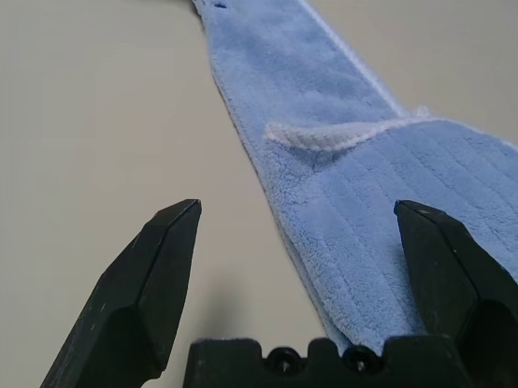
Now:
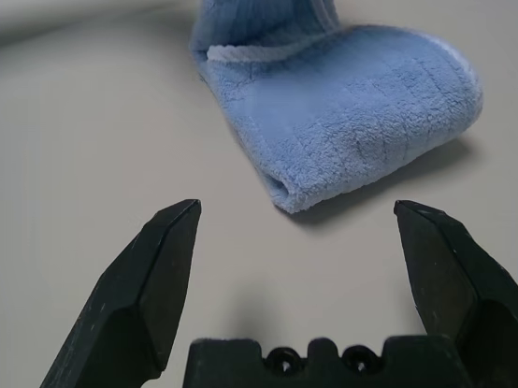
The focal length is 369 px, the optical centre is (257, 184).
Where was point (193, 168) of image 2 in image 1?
[161, 180]
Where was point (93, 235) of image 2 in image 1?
[43, 246]
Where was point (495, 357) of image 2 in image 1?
on the gripper
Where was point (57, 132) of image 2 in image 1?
[9, 123]
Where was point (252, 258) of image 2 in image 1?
[220, 284]
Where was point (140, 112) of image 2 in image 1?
[107, 112]
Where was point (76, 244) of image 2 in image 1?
[21, 255]
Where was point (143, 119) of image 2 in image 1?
[109, 120]
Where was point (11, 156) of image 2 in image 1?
out of view
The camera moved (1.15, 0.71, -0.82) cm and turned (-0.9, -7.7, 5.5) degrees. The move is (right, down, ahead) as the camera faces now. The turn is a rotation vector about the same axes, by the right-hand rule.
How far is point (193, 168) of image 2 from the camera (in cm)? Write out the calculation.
Match in image 1: (161, 180)
Lens distortion: small
With the camera's turn undone = (161, 180) rotated by (0.9, 7.7, -5.5) degrees = (212, 181)
Disparity in x = 212 - 193 = 19 px
Pixels from centre = 212 - 257 = -45 px
Depth = (focal length × move right - pixels from centre × move ahead) / disparity = (369 × 1.15 - (-45) × (-0.82)) / 19 = (424.35 - 36.9) / 19 = 387.45 / 19 = 20.4 cm
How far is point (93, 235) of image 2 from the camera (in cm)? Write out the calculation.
Match in image 1: (43, 246)
Lens distortion: small
With the camera's turn undone = (43, 246) rotated by (0.9, 7.7, -5.5) degrees = (111, 253)
Disparity in x = 111 - 93 = 18 px
Pixels from centre = 111 - 257 = -146 px
Depth = (focal length × move right - pixels from centre × move ahead) / disparity = (369 × 1.15 - (-146) × (-0.82)) / 18 = (424.35 - 119.72) / 18 = 304.63 / 18 = 16.9 cm
